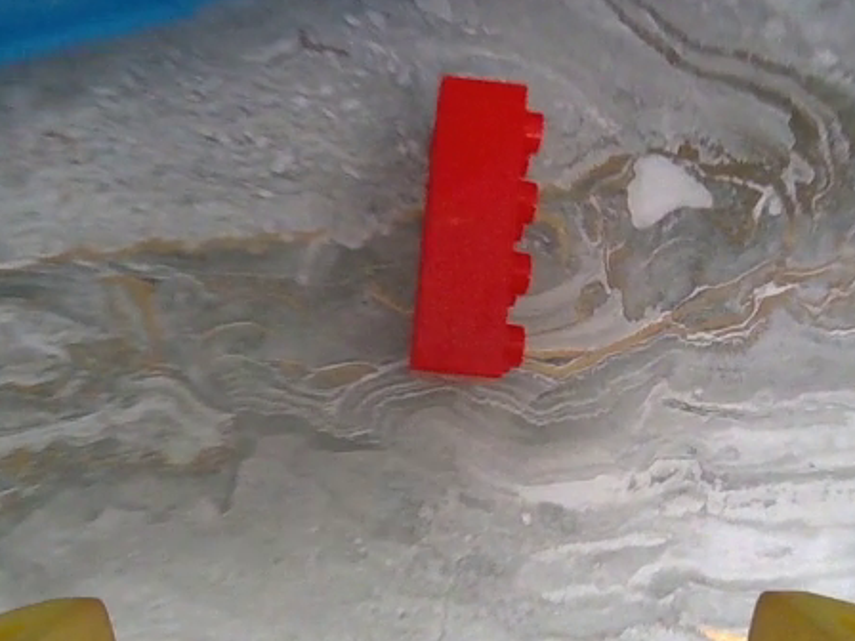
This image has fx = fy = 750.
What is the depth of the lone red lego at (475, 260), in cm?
16.1
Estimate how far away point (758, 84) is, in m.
0.194
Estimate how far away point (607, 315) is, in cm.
18.7
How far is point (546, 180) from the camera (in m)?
0.190
